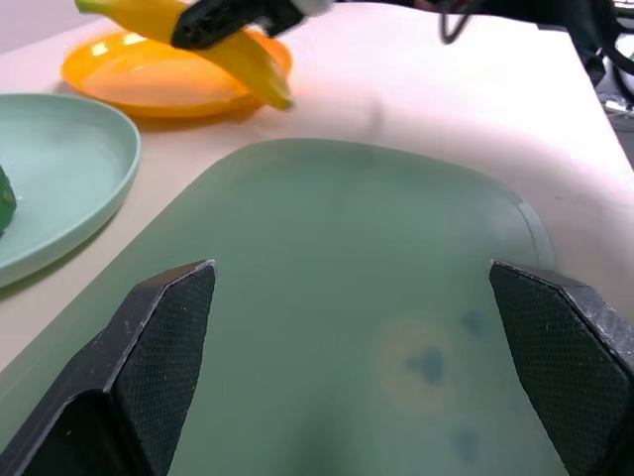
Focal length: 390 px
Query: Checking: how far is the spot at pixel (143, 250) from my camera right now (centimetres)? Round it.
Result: Estimated at 21 cm.
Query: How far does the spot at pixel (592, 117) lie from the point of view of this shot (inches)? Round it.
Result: 14 in, roughly.
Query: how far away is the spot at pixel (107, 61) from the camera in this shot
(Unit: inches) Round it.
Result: Somewhere near 15 in.
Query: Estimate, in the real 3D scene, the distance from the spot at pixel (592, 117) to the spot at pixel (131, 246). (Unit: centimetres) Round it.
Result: 40 cm or so.
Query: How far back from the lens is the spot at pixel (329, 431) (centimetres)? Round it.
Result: Depth: 14 cm.
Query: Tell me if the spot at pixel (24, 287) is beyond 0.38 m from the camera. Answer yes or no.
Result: No.
